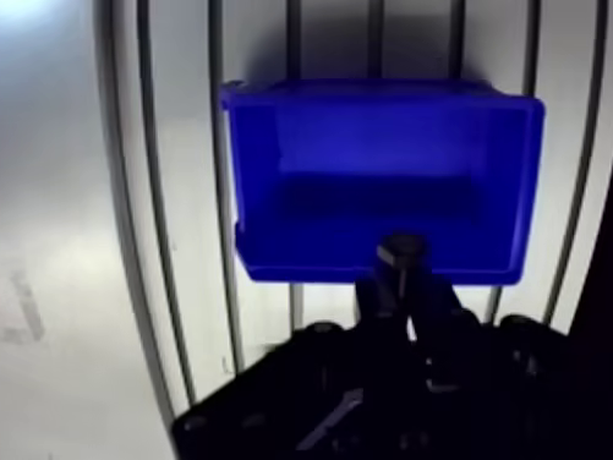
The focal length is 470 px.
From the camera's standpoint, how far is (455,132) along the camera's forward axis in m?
0.28

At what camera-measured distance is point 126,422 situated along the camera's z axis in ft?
1.40

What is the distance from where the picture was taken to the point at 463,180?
0.964 feet

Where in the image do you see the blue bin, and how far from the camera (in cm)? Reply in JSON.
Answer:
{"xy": [376, 159], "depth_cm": 29.4}

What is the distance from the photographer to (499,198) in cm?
25.9

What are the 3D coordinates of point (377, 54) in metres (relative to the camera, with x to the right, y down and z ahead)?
(0.043, -0.108, 0.274)

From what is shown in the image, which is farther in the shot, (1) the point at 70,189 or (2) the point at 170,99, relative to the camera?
(1) the point at 70,189

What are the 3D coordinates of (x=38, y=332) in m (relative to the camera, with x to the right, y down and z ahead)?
(-0.256, 0.096, 0.387)

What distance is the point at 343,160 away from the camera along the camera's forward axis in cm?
29.7

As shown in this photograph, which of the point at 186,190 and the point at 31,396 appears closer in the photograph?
the point at 186,190

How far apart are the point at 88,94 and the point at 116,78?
0.02m

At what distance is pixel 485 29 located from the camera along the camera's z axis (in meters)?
0.26

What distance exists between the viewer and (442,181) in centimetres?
29.6

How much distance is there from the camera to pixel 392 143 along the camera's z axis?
0.29m

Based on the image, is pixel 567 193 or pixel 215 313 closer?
pixel 567 193

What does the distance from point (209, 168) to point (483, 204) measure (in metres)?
0.18

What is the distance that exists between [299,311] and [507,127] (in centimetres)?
20.5

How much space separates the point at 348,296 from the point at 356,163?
10.3 cm
